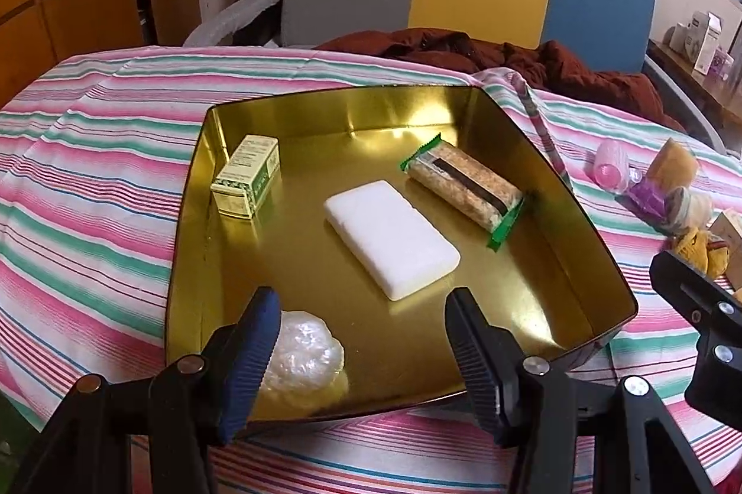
### If you cut out the green-wrapped snack bar at (464, 189) and the crumpled white plastic ball and pasted them in a row keeping their left-to-right order, which would be leftmost, the crumpled white plastic ball or the green-wrapped snack bar at (464, 189)?
The crumpled white plastic ball.

### To crop this photo so the crumpled white plastic ball is cut out but the green-wrapped snack bar at (464, 189) stays in, which side should be trimmed: right or left?
Left.

